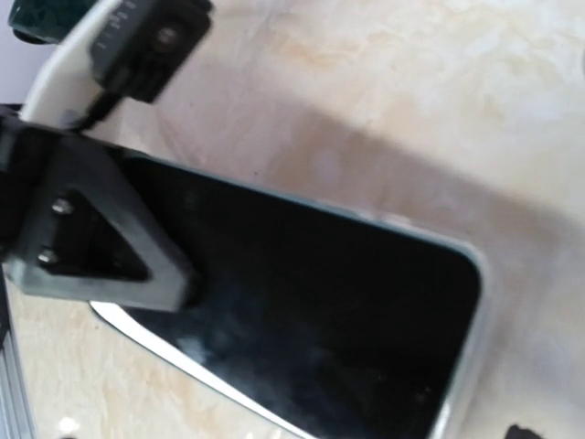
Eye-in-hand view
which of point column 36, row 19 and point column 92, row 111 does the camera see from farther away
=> Point column 36, row 19
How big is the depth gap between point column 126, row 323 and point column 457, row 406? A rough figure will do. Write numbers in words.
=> Three centimetres
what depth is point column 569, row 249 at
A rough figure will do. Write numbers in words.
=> Thirteen centimetres
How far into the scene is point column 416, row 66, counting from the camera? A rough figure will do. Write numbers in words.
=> Eighteen centimetres
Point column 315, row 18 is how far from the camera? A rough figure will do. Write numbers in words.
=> Twenty-three centimetres
